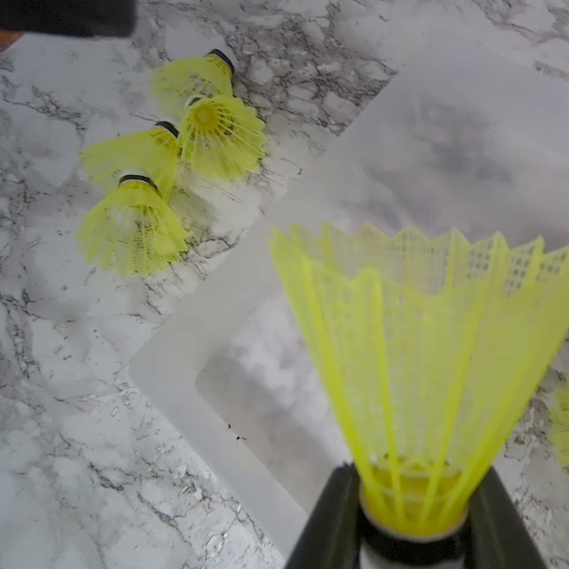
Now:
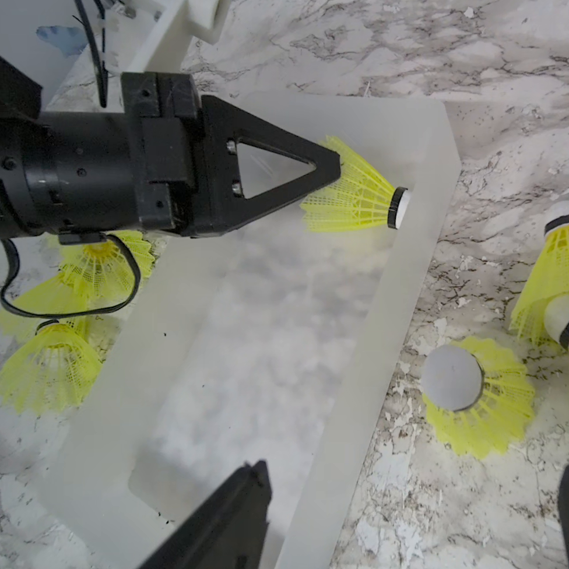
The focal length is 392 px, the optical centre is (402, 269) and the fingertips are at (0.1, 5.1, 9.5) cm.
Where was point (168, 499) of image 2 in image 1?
[241, 414]
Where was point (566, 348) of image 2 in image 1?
out of view
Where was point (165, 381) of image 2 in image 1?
[261, 292]
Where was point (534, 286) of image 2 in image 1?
out of view
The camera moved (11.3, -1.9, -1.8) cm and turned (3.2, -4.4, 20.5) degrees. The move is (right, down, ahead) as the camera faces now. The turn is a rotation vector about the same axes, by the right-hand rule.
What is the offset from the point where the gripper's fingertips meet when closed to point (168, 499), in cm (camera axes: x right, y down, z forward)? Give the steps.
In image 1: (241, 414)
Lens distortion: small
With the camera's turn undone = (241, 414) rotated by (-3.2, 4.4, -20.5) degrees = (335, 478)
Disparity in x = 335 - 168 = 167 px
Pixels from centre = 335 - 402 = -67 px
Depth = (focal length * move right - pixels from centre * move ahead) / disparity = (392 * 11.3 - (-67) * (-1.8)) / 167 = (4429.6 - 120.6) / 167 = 4309 / 167 = 25.8 cm
Right of the camera ≈ -15.4 cm
Down from the camera ≈ 14.1 cm
From the fingertips = (right, down, depth) - fingertips = (-15.4, 14.1, 25.8) - (0.1, 5.1, 9.5) = (-15.5, 9.0, 16.3) cm
Is that point where the fingertips would close? no
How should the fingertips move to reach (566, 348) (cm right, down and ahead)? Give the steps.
In image 1: out of view, so can't triangulate
Estimated depth ≈ 20.1 cm
Right of the camera ≈ 8.4 cm
Down from the camera ≈ 3.8 cm
From the fingertips = (right, down, depth) - fingertips = (8.4, 3.8, 20.1) - (0.1, 5.1, 9.5) = (8.3, -1.3, 10.6) cm
Is that point where the fingertips would close? no
